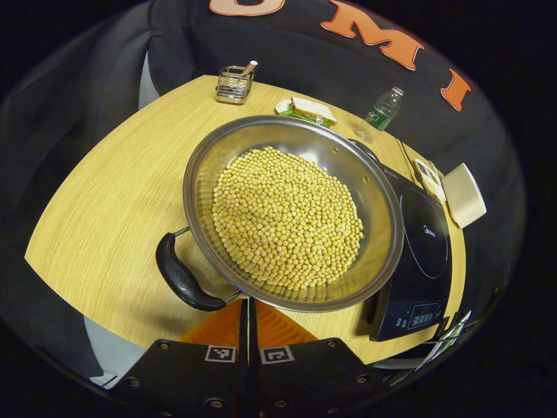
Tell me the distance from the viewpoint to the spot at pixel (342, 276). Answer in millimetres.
185 millimetres
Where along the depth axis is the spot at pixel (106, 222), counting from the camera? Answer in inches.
5.5 inches
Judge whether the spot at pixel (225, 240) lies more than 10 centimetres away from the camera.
yes
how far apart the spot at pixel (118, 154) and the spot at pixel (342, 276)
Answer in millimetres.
349 millimetres
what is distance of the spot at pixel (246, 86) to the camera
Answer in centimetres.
31.2 centimetres
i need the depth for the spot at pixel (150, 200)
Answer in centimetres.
17.5 centimetres
